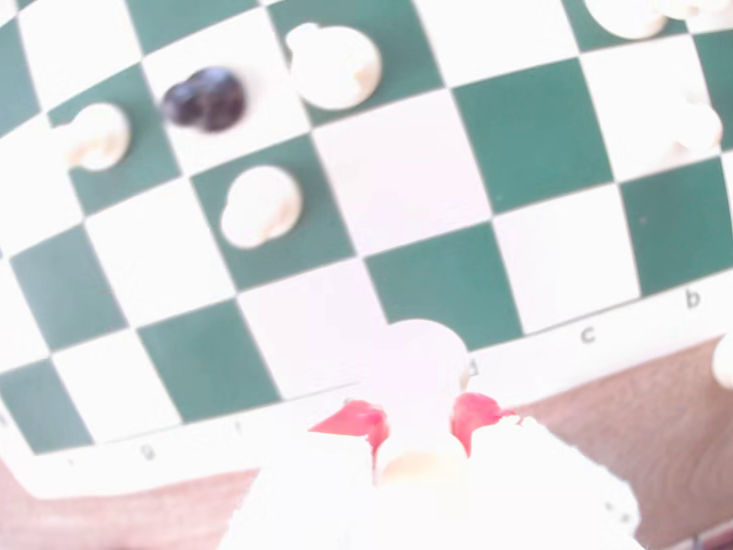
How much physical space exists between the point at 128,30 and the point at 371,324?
11.1 cm

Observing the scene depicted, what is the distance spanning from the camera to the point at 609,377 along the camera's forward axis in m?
0.180

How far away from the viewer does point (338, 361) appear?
181 mm

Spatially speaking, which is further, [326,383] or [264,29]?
[326,383]

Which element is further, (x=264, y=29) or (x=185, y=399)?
(x=185, y=399)

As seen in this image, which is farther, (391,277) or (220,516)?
(220,516)

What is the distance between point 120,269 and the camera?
0.174m

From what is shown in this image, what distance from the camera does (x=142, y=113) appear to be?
0.522 feet

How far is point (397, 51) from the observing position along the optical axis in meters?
0.152

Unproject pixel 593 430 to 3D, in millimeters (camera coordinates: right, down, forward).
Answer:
(72, 50, 186)

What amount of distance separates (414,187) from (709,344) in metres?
0.108

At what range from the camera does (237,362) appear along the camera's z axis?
182 mm

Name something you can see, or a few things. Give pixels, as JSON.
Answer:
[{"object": "rook", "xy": [420, 352]}]

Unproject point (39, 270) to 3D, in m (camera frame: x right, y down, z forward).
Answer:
(-0.105, -0.002, 0.175)

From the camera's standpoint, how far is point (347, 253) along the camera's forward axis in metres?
0.170

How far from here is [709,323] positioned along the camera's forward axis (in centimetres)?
17.3

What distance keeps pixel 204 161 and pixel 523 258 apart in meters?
0.091

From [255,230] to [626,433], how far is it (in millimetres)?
135
